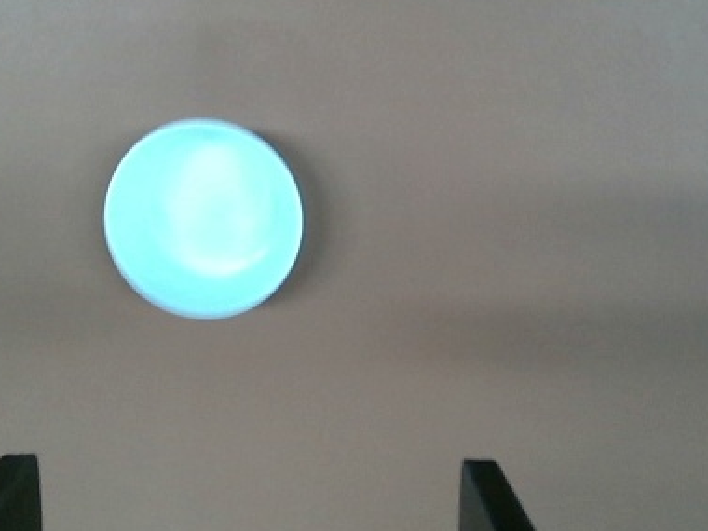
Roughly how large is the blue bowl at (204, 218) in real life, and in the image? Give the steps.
Real size ~ 12.2 cm
Edges: (103, 218), (304, 218)
Apparent size = 304 - 103 = 201 px
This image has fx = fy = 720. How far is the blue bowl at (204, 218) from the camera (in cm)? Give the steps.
Depth = focal length * real size / apparent size = 720 * 12.2 / 201 = 43.7 cm
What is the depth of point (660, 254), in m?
0.462
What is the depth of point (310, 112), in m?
0.459
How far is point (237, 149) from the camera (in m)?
0.452
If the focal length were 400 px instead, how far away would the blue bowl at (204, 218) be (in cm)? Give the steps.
Depth = focal length * real size / apparent size = 400 * 12.2 / 201 = 24.3 cm
